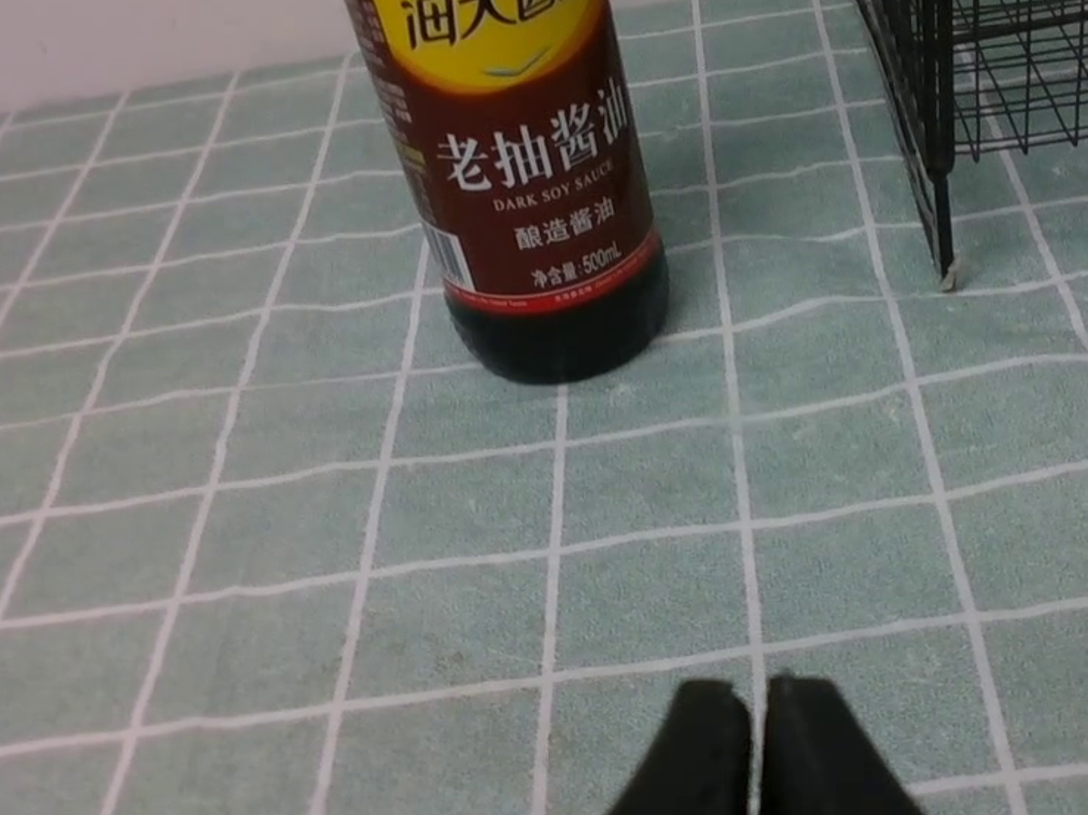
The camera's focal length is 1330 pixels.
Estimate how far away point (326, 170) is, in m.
0.479
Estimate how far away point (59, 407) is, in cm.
39.6
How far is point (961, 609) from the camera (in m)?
0.297
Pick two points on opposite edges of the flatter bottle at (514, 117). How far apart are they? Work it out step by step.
Real size ≈ 5.9 cm
Edges: (398, 154), (625, 82)
Size in pixels = √((625 − 398)² + (154 − 82)²) = 238 px
